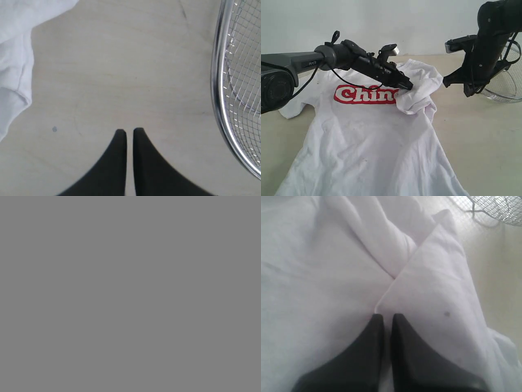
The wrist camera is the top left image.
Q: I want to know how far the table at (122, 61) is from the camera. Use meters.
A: 0.19 m.
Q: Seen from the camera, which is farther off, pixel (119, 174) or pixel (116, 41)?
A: Pixel (116, 41).
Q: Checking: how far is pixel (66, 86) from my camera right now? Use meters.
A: 0.18 m.
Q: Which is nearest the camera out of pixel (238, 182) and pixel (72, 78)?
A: Pixel (72, 78).
